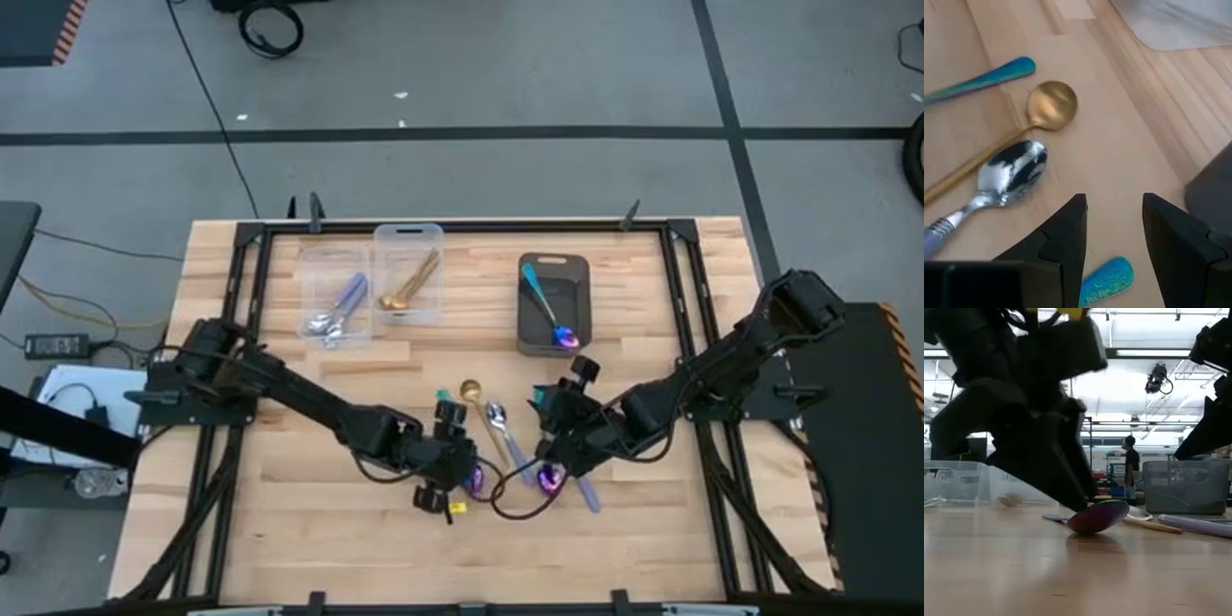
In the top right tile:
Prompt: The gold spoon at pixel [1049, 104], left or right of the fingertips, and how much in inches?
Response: 1.8 in left

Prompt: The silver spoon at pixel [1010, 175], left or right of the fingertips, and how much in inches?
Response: 2.5 in left

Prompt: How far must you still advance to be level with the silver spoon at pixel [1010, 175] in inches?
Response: 2.7 in

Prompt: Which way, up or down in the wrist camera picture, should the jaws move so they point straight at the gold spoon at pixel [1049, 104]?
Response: up

